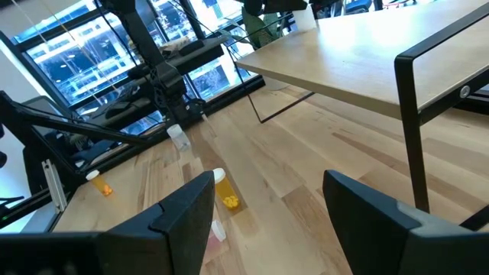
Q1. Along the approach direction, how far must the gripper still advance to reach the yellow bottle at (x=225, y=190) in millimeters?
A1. Roughly 199 millimetres.

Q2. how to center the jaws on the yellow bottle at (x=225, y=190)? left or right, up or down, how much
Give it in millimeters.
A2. 45 millimetres to the left and 132 millimetres down to line up with the yellow bottle at (x=225, y=190).

